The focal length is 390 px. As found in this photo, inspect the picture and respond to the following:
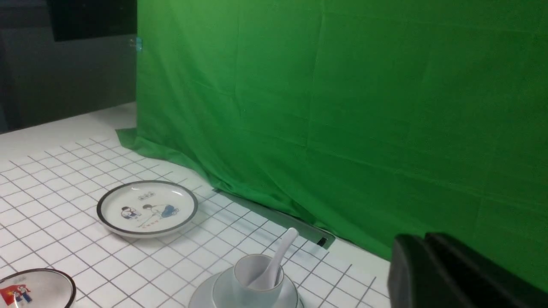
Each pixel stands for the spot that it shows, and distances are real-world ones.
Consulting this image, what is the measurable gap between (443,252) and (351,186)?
676 mm

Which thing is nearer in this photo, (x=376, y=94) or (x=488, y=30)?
(x=488, y=30)

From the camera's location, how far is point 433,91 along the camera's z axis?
64.1cm

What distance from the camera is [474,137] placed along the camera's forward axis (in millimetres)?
632

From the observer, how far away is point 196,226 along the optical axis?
0.771 metres

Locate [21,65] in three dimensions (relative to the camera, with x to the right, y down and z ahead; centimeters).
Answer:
(-91.9, -33.8, 137.6)

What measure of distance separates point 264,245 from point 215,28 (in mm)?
467

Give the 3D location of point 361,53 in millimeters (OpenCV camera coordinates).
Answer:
(140, -188, 682)

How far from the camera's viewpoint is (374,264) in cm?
74.3

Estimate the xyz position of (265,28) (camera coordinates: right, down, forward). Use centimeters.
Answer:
(-3.2, -26.2, 76.6)

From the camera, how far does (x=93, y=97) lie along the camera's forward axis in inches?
56.39

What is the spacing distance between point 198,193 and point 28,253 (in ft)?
1.102

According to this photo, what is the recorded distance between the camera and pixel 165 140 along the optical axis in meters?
1.008

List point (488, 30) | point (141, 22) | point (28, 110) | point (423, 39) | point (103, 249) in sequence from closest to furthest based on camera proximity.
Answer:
point (488, 30)
point (423, 39)
point (103, 249)
point (141, 22)
point (28, 110)

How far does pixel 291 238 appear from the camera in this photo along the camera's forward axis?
1.821 feet

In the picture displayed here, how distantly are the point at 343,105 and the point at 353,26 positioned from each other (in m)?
0.140

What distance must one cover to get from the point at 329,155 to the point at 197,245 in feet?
1.004

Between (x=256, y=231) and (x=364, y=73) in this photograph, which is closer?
(x=364, y=73)

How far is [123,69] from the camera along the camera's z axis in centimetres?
131.3

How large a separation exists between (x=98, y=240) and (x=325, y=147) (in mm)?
452

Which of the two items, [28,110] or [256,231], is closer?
[256,231]

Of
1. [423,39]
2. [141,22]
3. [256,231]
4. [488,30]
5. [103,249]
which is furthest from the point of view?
[141,22]

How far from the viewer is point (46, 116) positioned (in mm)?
1475
